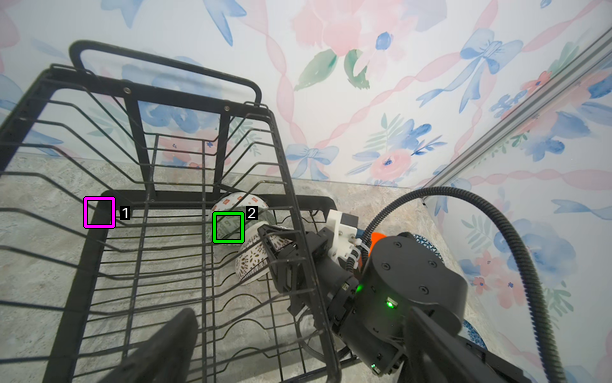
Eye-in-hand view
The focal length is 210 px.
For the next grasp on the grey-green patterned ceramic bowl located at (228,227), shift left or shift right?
left
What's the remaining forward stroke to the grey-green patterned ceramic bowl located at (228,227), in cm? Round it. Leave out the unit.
27
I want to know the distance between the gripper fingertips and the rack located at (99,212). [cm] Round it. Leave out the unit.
36
